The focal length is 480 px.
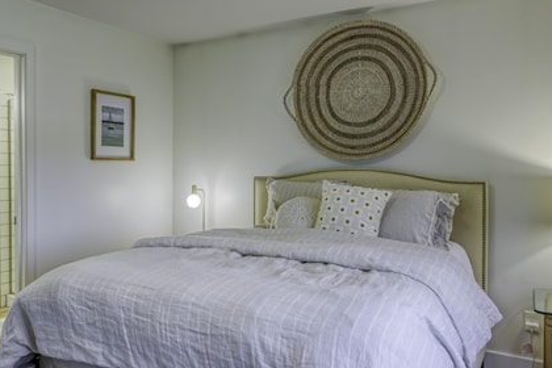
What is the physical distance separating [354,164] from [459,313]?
5.59ft

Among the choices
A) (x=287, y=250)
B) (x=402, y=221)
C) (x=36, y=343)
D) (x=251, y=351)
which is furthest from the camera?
(x=402, y=221)

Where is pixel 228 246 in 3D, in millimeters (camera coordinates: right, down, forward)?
(-239, 306, 2326)

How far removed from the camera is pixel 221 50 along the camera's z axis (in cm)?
409

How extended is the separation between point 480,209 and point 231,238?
1.59m

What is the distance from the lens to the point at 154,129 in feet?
13.6

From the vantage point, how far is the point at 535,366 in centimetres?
300

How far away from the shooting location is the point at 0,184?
402cm

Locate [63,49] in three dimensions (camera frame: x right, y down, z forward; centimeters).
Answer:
(-152, -97, 327)

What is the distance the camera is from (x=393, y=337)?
55.5 inches

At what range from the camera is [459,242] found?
3135mm

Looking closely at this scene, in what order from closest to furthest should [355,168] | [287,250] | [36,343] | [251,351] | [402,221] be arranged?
[251,351], [36,343], [287,250], [402,221], [355,168]

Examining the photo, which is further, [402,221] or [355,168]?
[355,168]

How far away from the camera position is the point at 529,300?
9.96 ft

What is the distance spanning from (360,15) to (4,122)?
3.15 m

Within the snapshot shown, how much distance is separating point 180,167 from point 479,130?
2.45 meters

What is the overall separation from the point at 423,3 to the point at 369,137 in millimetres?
935

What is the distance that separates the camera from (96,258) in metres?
2.09

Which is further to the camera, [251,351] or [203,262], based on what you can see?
[203,262]

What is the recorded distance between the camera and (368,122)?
3.44 meters

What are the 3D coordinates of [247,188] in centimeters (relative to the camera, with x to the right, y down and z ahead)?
(-25, 4, 401)

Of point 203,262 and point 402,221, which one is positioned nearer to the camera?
point 203,262

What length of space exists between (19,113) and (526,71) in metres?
3.19
